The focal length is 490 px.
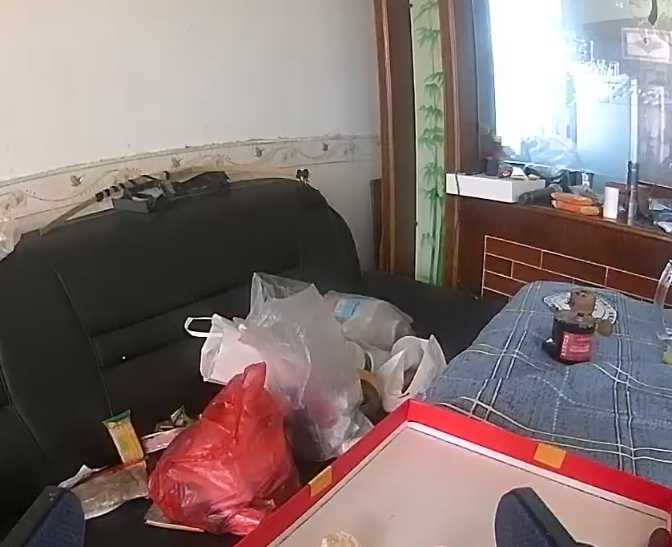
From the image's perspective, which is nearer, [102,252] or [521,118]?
[102,252]

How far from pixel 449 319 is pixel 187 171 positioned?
78.9 cm

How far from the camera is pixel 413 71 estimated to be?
151.4 cm

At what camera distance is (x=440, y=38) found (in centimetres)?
132.5

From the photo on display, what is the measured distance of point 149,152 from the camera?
1196 mm

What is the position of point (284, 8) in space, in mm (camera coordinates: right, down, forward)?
(-142, -858, 1424)

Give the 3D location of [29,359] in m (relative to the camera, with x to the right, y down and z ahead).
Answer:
(-0.560, 0.142, 0.770)

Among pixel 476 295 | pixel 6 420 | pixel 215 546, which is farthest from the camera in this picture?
pixel 476 295

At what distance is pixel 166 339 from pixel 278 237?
41.4 cm

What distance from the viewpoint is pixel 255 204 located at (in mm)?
1244

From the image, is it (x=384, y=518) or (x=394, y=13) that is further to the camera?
(x=394, y=13)

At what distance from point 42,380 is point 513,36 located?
156.5 centimetres

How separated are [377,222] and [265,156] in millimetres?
565

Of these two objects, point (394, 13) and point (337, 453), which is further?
point (394, 13)

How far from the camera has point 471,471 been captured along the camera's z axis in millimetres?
349

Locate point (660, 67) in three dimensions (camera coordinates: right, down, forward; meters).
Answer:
(0.861, -0.575, 1.022)

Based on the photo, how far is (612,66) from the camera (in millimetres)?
1139

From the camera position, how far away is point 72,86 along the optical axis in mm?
1011

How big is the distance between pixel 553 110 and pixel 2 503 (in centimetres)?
167.6

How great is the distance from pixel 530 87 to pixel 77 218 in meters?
1.31

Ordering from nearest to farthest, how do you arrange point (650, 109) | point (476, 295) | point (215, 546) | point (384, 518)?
1. point (384, 518)
2. point (215, 546)
3. point (650, 109)
4. point (476, 295)

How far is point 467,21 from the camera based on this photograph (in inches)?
51.92

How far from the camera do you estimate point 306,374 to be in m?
0.78
